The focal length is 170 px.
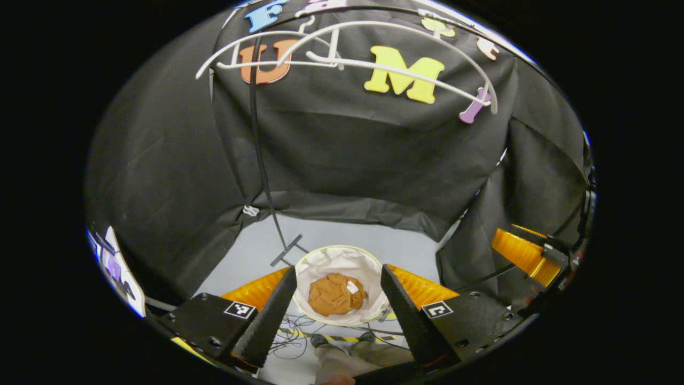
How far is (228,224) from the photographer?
1.022 metres

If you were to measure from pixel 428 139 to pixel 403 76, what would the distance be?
37.0 centimetres

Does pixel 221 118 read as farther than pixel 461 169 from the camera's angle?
No

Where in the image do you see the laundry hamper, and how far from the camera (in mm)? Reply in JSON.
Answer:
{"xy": [320, 261], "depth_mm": 638}

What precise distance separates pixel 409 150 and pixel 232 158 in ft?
3.266

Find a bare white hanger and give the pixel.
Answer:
(342, 61)

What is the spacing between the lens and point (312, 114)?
2.280ft

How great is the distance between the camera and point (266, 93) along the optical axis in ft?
1.942

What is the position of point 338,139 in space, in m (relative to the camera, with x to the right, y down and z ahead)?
(-0.034, -0.306, 0.788)

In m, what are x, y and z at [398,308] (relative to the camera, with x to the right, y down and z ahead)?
(0.037, 0.090, 0.093)

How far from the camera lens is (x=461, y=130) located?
66.2 centimetres

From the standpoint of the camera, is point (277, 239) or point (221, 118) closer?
point (221, 118)

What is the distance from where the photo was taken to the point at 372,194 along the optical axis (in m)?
1.062

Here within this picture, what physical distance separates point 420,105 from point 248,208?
127.5cm

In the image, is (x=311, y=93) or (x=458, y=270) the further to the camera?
(x=458, y=270)

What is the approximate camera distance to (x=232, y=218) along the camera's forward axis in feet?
3.395

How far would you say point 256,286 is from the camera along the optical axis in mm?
96

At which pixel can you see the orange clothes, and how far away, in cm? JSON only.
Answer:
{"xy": [335, 294], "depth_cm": 59.2}

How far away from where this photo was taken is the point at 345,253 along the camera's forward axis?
0.612 meters

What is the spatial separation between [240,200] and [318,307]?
36.29 inches
